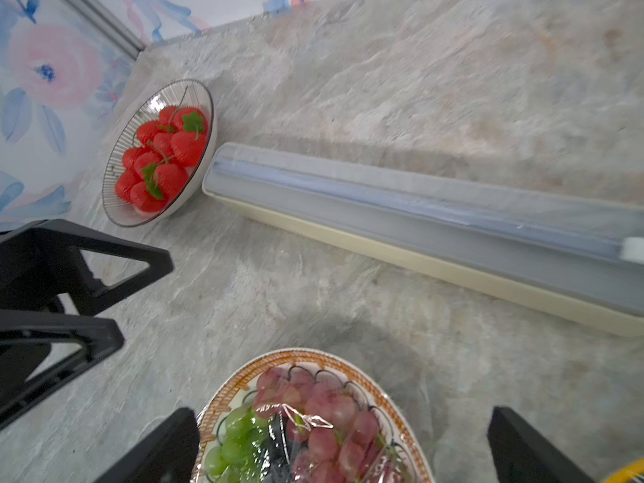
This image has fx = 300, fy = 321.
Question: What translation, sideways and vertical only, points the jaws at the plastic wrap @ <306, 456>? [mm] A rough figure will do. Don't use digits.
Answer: Left by twenty-nine millimetres / down by one hundred twelve millimetres

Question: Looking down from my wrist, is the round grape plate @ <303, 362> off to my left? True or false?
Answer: True

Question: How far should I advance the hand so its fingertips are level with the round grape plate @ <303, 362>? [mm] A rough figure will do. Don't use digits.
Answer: One hundred eight millimetres

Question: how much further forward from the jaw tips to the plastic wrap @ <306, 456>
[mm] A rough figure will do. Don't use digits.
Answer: Fifty-eight millimetres

